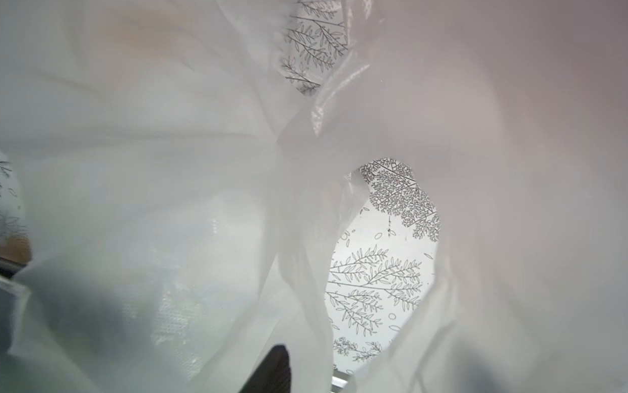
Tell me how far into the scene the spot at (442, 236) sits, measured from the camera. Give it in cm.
27.5 cm

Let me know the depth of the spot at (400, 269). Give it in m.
0.293 m

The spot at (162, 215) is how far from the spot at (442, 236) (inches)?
10.1 in

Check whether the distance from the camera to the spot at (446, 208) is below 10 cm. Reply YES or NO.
NO

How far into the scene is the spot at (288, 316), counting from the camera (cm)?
33.5 cm

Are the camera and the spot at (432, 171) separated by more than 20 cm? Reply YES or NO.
YES

